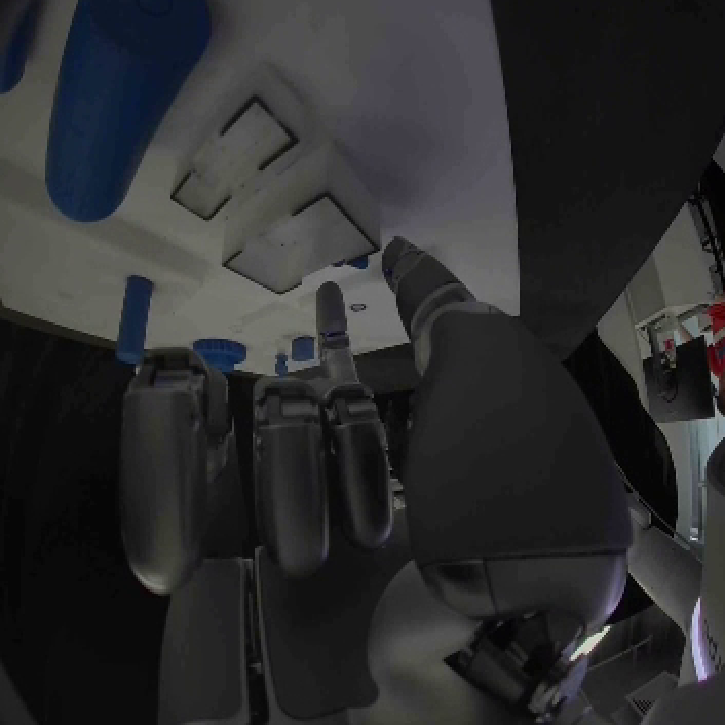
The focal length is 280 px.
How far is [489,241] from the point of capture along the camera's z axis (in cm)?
14.8

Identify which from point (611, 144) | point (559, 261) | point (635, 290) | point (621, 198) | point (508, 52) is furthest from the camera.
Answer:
point (635, 290)

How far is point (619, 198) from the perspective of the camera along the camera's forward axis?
104 mm

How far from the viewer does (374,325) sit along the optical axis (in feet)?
0.856

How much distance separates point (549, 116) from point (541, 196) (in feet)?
0.146

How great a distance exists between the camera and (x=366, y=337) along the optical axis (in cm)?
29.3

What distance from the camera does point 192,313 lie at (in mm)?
212

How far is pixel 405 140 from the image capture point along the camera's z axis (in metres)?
0.090

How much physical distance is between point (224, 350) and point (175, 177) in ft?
0.675

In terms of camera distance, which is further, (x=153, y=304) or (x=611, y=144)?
(x=153, y=304)

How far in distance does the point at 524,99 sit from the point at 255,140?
0.099 m

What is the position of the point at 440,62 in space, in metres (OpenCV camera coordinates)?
(0.022, -0.074, 0.063)

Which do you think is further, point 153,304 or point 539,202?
point 153,304

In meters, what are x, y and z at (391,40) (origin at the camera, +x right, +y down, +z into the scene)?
(0.006, -0.074, 0.058)

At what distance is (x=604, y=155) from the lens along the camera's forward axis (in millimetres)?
82

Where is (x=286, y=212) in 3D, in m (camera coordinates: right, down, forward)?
(-0.030, -0.045, 0.097)

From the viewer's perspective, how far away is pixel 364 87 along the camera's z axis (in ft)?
0.235

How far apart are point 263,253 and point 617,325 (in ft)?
5.606

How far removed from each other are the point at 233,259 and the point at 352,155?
6.6cm

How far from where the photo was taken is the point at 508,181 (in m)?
0.106

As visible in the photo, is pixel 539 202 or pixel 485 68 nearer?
pixel 485 68

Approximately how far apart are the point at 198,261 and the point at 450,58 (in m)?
0.153

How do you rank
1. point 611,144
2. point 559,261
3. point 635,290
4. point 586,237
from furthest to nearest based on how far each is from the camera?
1. point 635,290
2. point 559,261
3. point 586,237
4. point 611,144
